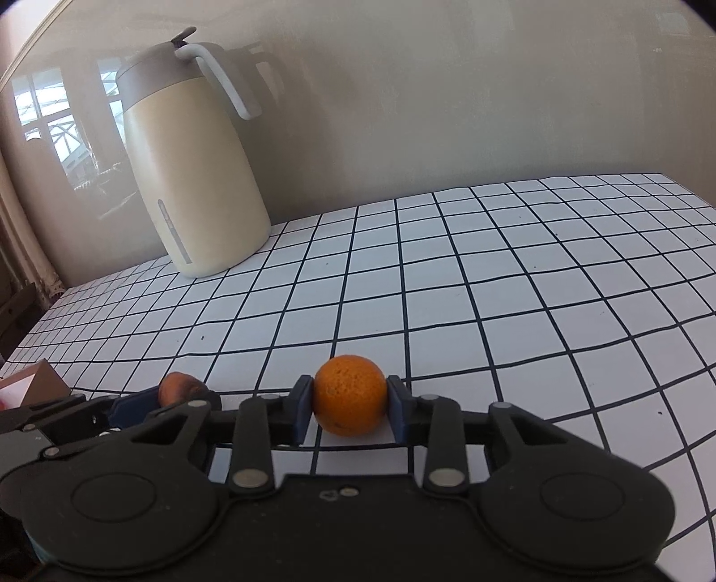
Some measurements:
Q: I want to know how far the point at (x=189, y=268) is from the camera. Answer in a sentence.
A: The distance between the lens and the point at (x=189, y=268) is 349 millimeters.
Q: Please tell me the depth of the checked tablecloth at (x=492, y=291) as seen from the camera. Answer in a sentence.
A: From the lens, the checked tablecloth at (x=492, y=291) is about 217 millimeters away.
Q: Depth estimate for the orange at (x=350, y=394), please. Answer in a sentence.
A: The z-distance from the camera to the orange at (x=350, y=394) is 123 millimeters.
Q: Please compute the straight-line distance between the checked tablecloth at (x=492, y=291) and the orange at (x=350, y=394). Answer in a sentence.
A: The distance of the checked tablecloth at (x=492, y=291) from the orange at (x=350, y=394) is about 143 millimeters.
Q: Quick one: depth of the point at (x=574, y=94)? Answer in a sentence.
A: The distance between the camera and the point at (x=574, y=94) comes out to 297 millimeters.
